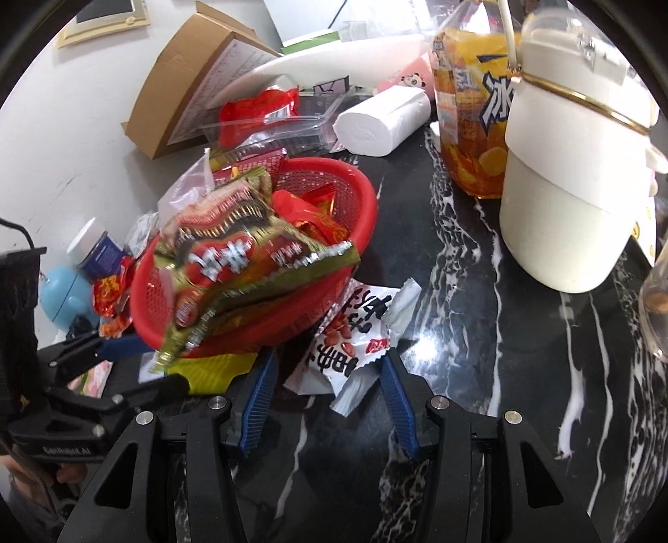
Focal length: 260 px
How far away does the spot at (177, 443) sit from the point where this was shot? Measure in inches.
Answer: 2.4 inches
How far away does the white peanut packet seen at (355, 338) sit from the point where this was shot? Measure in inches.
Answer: 4.6 inches
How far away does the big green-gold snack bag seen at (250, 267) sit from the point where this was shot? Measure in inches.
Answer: 3.2 inches
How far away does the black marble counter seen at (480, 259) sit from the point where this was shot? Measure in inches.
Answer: 6.1 inches
